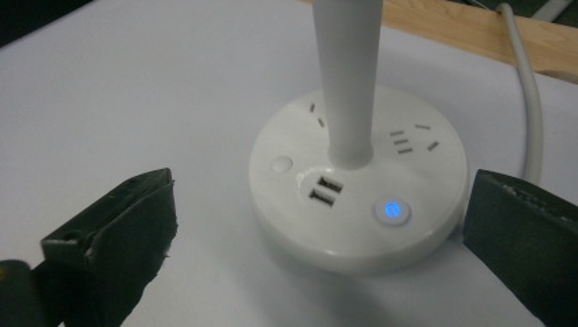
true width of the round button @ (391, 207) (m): 0.015
